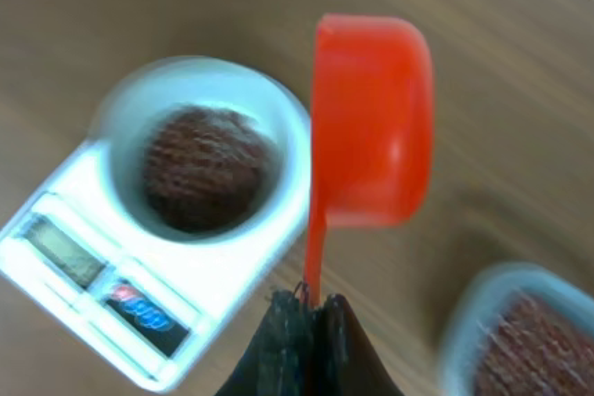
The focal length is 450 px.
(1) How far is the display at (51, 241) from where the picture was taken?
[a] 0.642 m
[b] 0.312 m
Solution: b
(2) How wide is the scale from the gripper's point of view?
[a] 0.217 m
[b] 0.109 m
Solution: a
